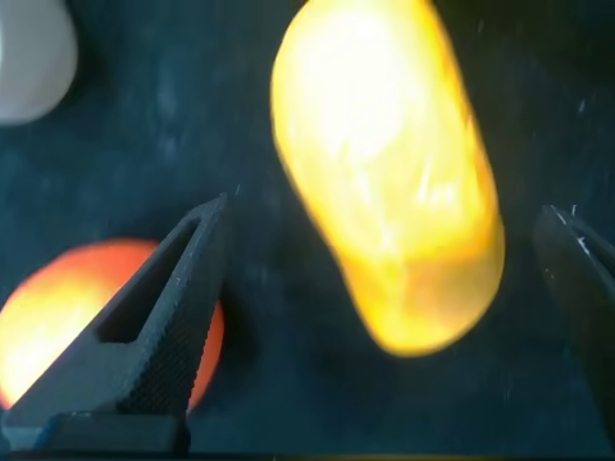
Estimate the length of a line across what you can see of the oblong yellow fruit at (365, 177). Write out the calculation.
True size ~ 5.4 cm
Edge pixels: (301, 198), (481, 142)
Size in the image = sqrt((481 - 301)**2 + (198 - 142)**2) = 189 px
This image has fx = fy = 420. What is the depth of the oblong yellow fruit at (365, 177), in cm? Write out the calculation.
Distance from the camera = focal length * true size / size in the image = 420 * 5.4 / 189 = 12.0 cm
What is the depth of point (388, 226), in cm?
11.5
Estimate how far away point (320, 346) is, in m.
0.184
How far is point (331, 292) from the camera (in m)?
0.175
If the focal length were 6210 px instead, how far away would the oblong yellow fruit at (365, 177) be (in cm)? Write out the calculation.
Distance from the camera = focal length * true size / size in the image = 6210 * 5.4 / 189 = 177.4 cm
